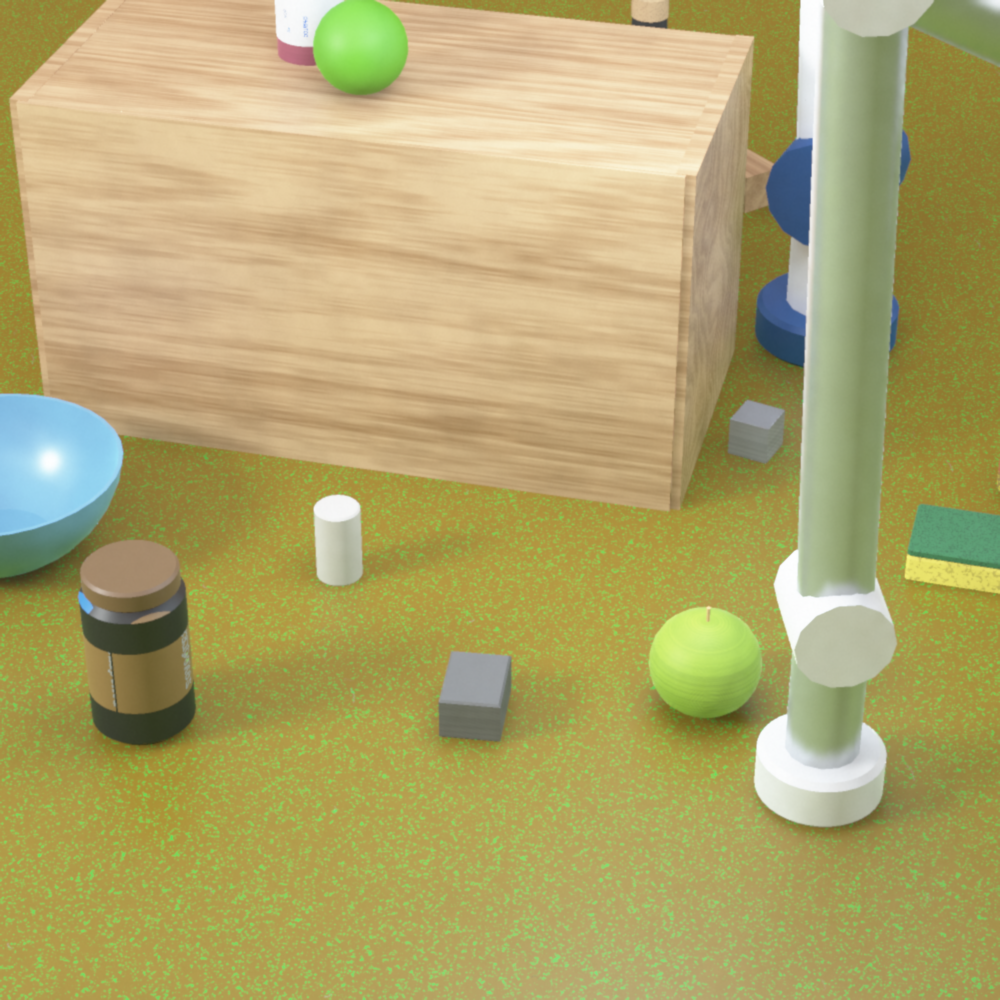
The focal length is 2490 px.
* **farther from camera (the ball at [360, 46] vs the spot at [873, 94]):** ball at [360, 46]
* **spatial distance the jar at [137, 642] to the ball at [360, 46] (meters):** 0.46
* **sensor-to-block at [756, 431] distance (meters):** 1.84
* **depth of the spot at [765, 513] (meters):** 1.79
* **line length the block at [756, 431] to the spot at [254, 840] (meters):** 0.54
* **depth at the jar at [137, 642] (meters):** 1.52
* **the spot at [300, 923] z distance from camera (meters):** 1.44
